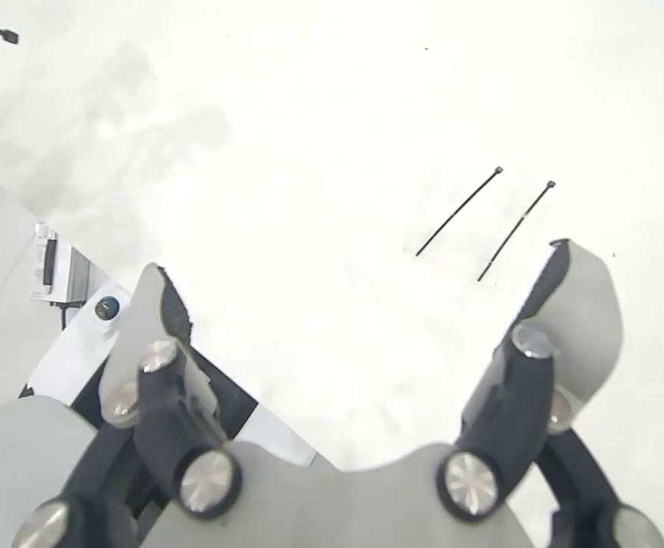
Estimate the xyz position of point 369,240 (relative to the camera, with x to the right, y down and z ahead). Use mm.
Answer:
(38, -34, 318)

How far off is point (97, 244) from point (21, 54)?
0.766 ft

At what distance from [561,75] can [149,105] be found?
41.0 cm

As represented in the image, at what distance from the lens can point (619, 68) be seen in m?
0.253

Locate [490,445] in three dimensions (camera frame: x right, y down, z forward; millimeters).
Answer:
(33, 35, 70)

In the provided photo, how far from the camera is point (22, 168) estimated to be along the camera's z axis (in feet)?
1.320

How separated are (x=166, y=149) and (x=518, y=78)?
1.171 ft

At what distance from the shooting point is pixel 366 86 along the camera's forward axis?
1.018ft

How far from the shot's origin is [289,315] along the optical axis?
337 millimetres

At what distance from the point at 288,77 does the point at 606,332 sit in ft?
1.143

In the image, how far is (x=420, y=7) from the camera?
292mm

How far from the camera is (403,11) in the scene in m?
0.296

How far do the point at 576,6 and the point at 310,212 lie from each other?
1.004 feet

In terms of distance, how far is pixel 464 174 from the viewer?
293 mm

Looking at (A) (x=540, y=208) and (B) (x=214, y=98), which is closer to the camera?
(A) (x=540, y=208)

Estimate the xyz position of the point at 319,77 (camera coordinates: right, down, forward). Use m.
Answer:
(-0.011, -0.197, 0.321)

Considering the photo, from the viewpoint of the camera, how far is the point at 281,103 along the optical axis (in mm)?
333

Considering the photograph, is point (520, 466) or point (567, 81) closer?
point (520, 466)

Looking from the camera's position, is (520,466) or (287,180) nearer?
(520,466)

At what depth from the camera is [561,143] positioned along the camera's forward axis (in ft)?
0.885

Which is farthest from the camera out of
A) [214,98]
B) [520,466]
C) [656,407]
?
[214,98]

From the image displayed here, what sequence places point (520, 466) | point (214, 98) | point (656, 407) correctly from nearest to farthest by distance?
1. point (520, 466)
2. point (656, 407)
3. point (214, 98)

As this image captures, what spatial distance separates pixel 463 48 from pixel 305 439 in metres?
0.398
